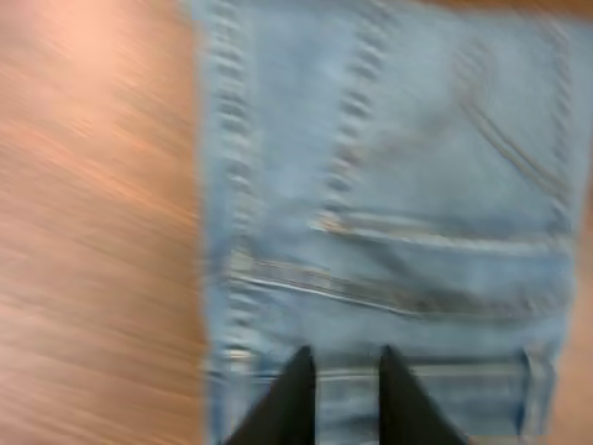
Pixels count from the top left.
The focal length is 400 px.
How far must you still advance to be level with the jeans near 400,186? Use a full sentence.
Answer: The remaining forward travel before the fingers are even with the jeans near 400,186 is 6.7 inches.
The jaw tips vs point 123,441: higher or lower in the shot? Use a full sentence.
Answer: In the shot, the jaw tips appear higher than point 123,441.
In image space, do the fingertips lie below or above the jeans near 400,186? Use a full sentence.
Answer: In the photo, the fingertips are below the jeans near 400,186.
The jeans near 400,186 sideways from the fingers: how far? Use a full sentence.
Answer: The left/right gap between the gripper fingers and the jeans near 400,186 measures 1.3 inches to the right.
